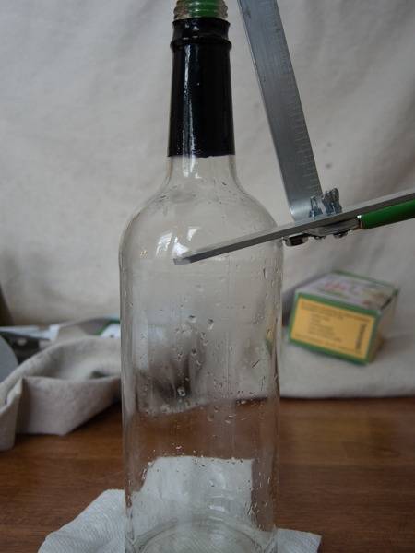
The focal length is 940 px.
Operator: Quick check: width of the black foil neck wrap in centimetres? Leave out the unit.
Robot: 2.7
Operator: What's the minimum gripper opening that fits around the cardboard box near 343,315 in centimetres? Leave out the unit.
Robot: 6.8
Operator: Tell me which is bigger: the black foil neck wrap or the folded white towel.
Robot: folded white towel
